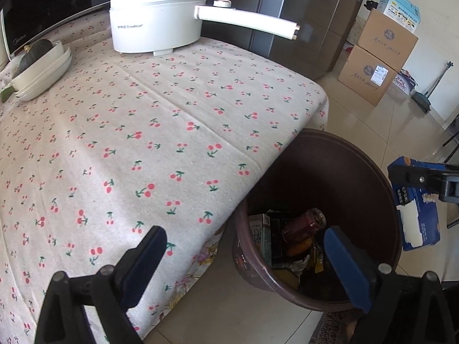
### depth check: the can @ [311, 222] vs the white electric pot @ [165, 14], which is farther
The can

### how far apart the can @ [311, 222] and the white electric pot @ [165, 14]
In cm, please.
51.1 cm

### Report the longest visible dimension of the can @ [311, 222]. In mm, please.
105 mm

